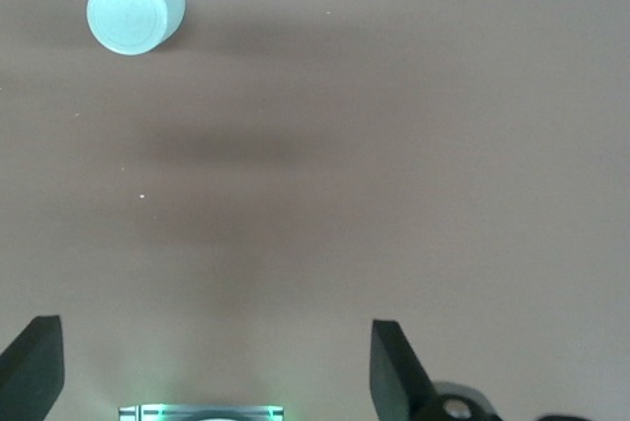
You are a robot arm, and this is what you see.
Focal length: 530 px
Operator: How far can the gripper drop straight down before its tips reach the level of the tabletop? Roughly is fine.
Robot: ~331 mm
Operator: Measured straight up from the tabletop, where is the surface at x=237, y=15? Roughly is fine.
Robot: ~0 mm
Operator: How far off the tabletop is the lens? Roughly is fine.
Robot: ~460 mm
